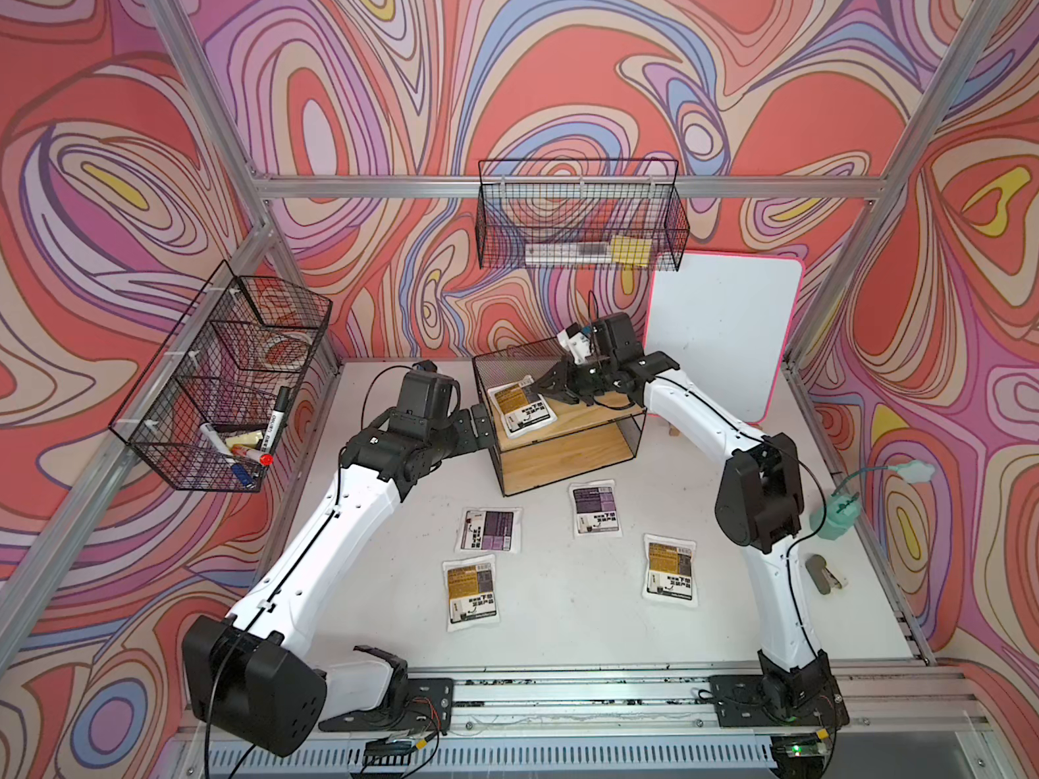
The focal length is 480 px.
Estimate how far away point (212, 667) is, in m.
0.39
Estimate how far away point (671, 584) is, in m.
0.86
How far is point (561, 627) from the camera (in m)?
0.83
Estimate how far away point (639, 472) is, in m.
1.02
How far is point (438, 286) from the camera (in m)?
1.11
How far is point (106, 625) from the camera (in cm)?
61.9
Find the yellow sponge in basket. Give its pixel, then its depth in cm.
(641, 249), 92.6 cm
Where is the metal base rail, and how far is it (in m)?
(509, 721), 0.740 m
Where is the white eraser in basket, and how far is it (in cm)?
(573, 251), 82.9 cm
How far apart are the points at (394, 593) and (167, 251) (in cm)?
66.7
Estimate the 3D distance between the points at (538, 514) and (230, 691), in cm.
59.8
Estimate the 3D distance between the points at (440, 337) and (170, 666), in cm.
80.7
